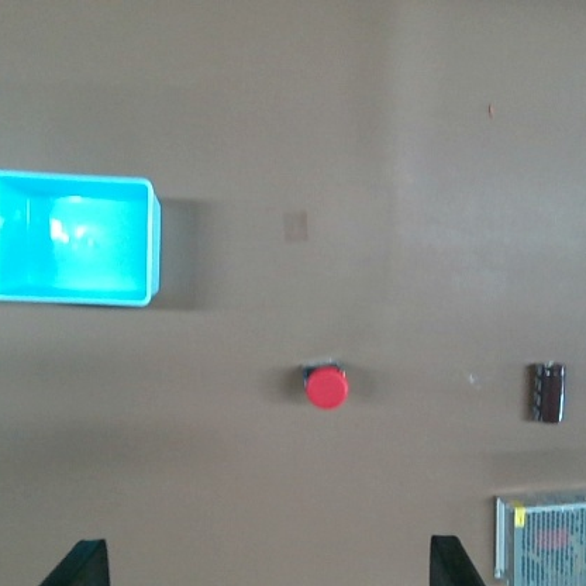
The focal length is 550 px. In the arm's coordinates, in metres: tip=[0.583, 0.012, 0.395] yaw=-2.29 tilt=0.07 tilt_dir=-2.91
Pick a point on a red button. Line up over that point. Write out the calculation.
Red button: pixel (326, 383)
Going straight down, the gripper lands at: (275, 355)
Error right in the picture ≈ 0.046 m
Error up in the picture ≈ -0.016 m
Picture right, in the arm's axes = (cos(yaw), sin(yaw)) = (cos(-2.29), sin(-2.29)) = (-0.659, -0.752)
Picture up, in the arm's axes = (-sin(yaw), cos(yaw)) = (0.752, -0.659)
Move = error right × picture right + error up × picture up = 0.046 × (-0.659, -0.752) + (-0.016) × (0.752, -0.659) = (-0.042, -0.024) m
Goal = tip + move = (0.583, 0.012) + (-0.042, -0.024) = (0.541, -0.012) m
Distance to move = √((-0.042)² + (-0.024)²) = 0.048 m
Lined up to begin with (within 0.02 m)? 0.048 ≥ 0.02, so no
